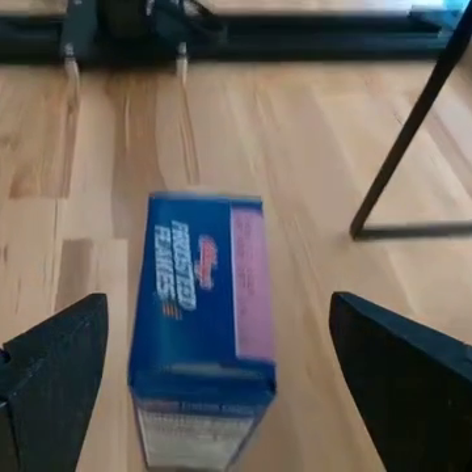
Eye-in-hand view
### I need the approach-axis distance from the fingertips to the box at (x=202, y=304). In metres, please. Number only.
0.014

